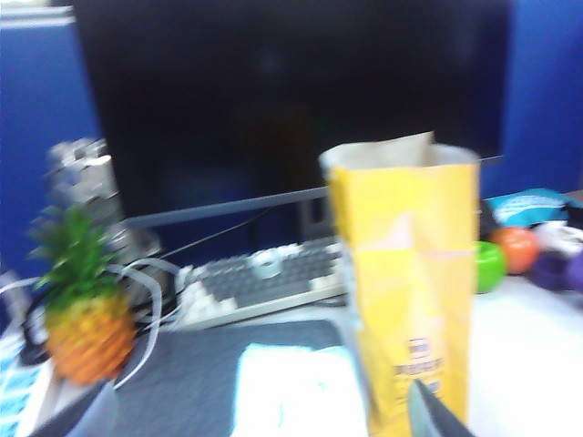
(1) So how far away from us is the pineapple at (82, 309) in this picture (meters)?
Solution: 0.480
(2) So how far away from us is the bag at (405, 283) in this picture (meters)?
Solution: 0.349
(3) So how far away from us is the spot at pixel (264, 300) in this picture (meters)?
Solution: 0.615
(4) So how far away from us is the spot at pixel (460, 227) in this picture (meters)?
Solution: 0.319
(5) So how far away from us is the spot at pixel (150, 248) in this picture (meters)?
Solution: 0.622
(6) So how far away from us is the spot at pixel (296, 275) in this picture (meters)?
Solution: 0.660
